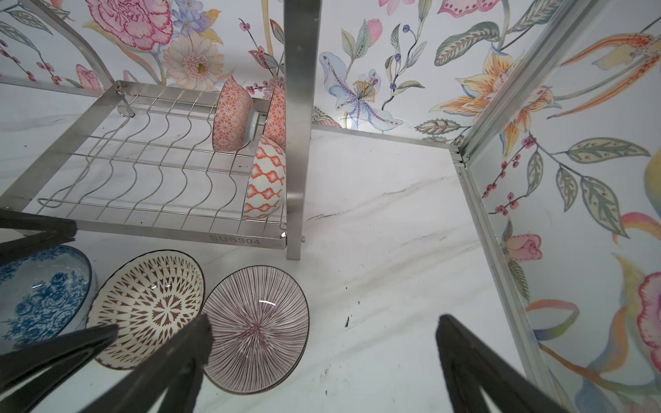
the pink-patterned bowl seen at (235,101) left/right of gripper: left
the blue bowl seen at (49,283) distance along gripper axis (mm): 154
Image vertical correction to aim the fingers at the pink-patterned bowl seen at (235,101): up
the blue bowl seen at (49,283) side-to-side offset from the fingertips (mm; positive means left): 341
